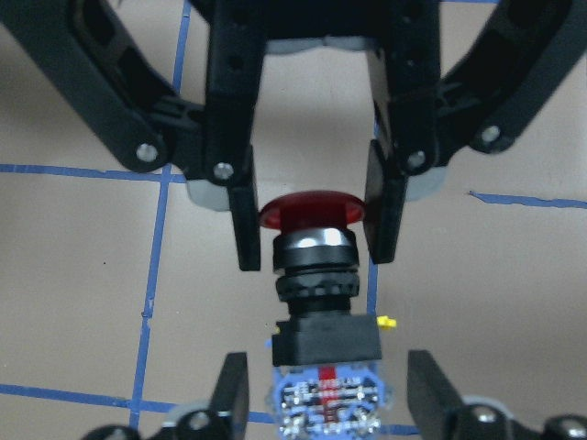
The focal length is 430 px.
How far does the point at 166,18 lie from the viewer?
0.525m

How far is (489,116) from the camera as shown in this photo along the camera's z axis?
111mm

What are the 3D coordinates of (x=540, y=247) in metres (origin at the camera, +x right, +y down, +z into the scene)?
(0.259, 0.029, 0.450)

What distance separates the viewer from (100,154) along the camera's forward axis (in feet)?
1.627

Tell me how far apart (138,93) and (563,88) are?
516mm

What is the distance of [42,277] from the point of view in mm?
473

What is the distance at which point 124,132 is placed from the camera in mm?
107

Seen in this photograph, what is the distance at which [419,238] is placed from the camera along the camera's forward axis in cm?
45.9

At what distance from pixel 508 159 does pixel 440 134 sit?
407mm

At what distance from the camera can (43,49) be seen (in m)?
0.091

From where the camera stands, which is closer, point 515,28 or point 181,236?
point 515,28

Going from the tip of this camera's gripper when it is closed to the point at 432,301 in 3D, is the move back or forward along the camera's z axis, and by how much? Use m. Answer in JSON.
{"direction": "forward", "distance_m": 0.286}

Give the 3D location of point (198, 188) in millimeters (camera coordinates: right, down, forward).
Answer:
(-27, -9, 119)

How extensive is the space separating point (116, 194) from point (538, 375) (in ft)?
1.603

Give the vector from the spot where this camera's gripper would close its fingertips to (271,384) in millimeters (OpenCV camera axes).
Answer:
(-37, 112, 279)

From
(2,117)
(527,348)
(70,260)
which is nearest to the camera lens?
(527,348)

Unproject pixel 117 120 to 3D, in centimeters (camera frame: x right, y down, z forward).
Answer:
(-4.4, -2.4, 10.5)

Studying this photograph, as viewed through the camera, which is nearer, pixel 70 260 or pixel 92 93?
pixel 92 93

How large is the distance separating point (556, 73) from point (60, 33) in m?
0.114

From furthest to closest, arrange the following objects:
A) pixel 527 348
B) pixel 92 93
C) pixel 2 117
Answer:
pixel 2 117, pixel 527 348, pixel 92 93

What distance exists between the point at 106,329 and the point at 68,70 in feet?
1.389

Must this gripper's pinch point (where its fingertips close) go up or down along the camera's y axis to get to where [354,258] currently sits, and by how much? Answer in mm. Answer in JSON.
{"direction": "up", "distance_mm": 44}

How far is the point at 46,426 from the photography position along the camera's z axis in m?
0.444

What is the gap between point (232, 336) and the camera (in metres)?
0.451

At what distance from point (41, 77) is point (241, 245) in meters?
0.511

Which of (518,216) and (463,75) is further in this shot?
(518,216)

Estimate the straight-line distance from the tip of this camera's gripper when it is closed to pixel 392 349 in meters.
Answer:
0.303
